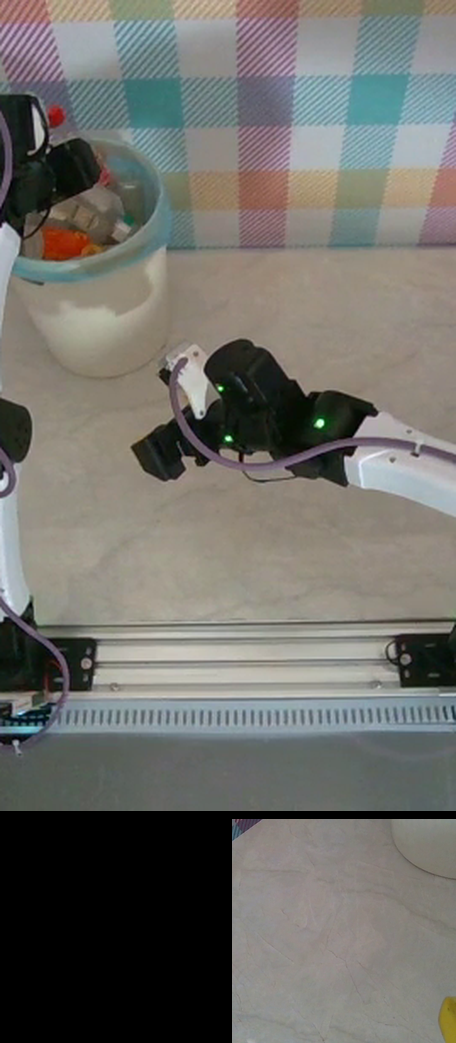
[INFO] the bin at pixel (x=453, y=824) depth (from camera): 29.7 cm
[INFO] the spot at (x=360, y=849) depth (from camera): 42.3 cm
[INFO] the spot at (x=274, y=847) depth (from camera): 45.9 cm
[INFO] the spot at (x=360, y=978) depth (from camera): 32.9 cm
[INFO] the spot at (x=311, y=953) depth (from camera): 35.5 cm
